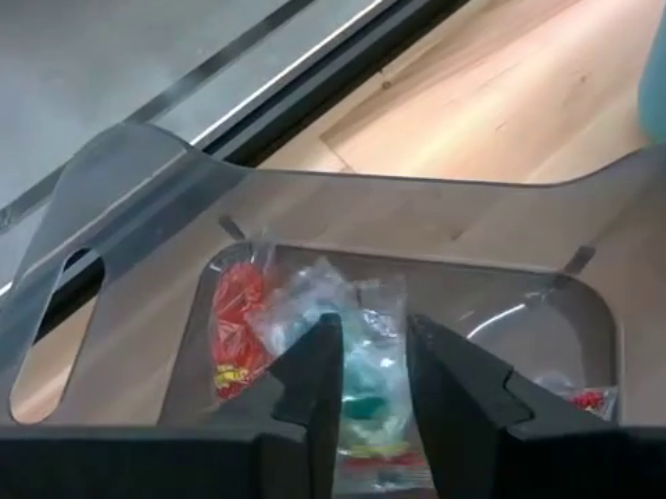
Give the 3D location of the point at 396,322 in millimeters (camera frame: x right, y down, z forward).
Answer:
(22, 26, 160)

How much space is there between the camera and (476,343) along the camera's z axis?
0.575ft

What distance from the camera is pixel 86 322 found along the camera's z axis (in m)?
0.21

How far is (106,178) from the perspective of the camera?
145mm

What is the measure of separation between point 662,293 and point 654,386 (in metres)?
0.04

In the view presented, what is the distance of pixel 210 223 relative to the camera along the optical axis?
19.3 centimetres

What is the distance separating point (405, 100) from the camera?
0.23 m

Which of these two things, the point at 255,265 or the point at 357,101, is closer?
the point at 255,265

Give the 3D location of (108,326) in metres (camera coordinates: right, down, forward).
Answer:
(-0.097, 0.033, 0.193)

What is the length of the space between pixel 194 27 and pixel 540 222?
5.414 feet

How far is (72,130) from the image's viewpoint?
1.48 m

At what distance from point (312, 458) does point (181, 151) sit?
12.2 cm

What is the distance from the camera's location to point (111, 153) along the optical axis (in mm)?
144

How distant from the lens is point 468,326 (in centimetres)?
17.8

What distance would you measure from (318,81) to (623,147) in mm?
141

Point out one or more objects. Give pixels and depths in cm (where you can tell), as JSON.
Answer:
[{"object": "green-and-clear wrapped sweet", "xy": [358, 381]}, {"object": "red-wrapped sweet", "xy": [239, 322], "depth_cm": 18.4}]

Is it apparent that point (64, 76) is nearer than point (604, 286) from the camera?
No

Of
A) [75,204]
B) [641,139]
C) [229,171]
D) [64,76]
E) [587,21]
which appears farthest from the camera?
[64,76]
